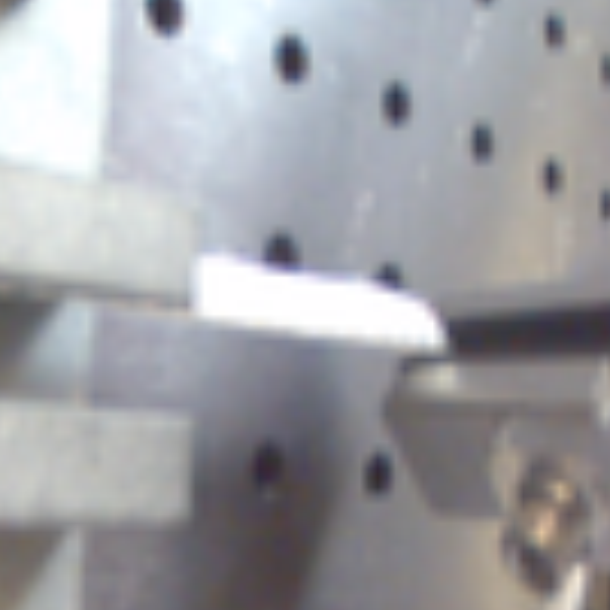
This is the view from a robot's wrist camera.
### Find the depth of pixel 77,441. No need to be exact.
96 mm.

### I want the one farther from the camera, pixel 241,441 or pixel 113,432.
Pixel 241,441.

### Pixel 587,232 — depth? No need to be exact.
214 mm.

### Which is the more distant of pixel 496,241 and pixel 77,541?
Pixel 496,241.

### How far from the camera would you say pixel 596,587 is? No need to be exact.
216 mm.

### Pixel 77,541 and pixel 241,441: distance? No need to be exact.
32 mm.

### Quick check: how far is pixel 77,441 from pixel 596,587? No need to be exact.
157 mm.

